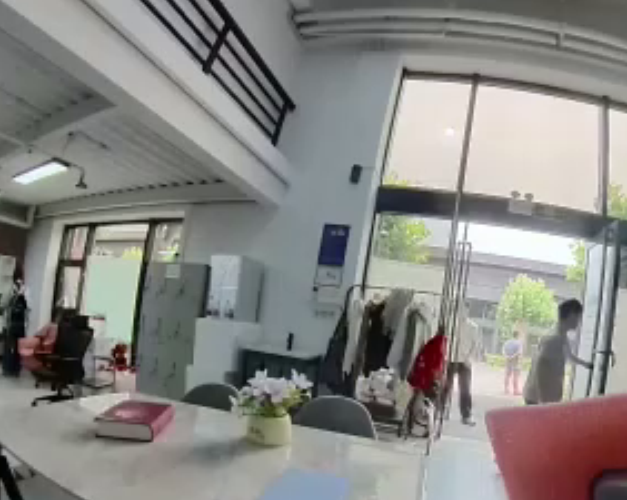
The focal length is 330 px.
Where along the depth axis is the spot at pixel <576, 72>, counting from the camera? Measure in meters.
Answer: About 3.23 metres.
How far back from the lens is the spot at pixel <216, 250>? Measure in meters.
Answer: Its depth is about 4.43 metres.
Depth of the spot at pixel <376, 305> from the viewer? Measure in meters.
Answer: Close to 3.25 metres.
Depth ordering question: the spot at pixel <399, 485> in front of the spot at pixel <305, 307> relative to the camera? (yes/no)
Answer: Yes
